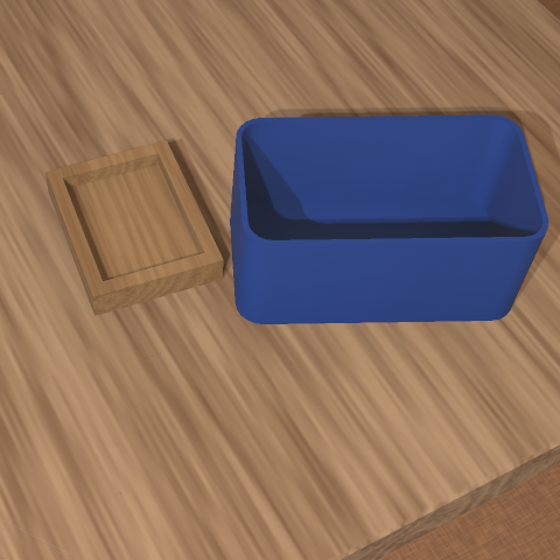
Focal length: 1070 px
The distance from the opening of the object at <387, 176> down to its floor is 5.4cm.
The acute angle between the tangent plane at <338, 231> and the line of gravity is 90 deg.
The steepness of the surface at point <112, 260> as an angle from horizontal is 0 deg.
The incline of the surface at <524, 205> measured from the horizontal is 90 deg.
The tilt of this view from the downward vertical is 36 deg.
